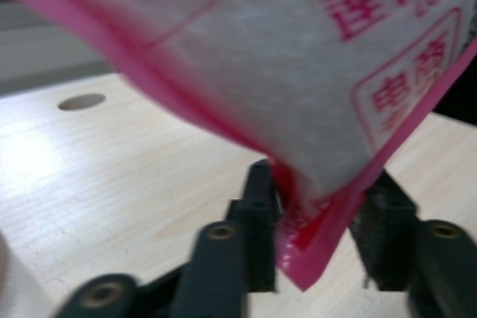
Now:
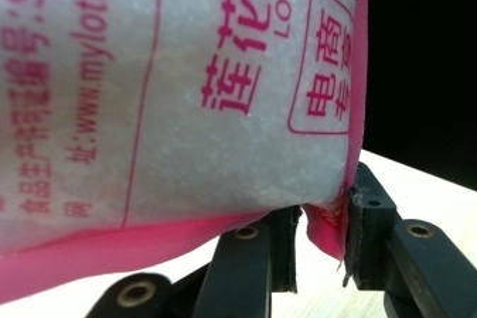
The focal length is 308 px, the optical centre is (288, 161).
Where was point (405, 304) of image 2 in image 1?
on the gripper
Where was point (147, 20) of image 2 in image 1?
out of view
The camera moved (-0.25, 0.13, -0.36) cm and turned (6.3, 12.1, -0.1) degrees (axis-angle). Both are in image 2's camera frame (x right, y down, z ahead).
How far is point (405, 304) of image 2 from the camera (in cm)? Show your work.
In image 1: it moves with the camera, so can't triangulate
Estimated depth ≈ 7.2 cm
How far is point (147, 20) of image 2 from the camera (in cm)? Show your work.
In image 1: out of view, so can't triangulate
Estimated depth ≈ 5.0 cm
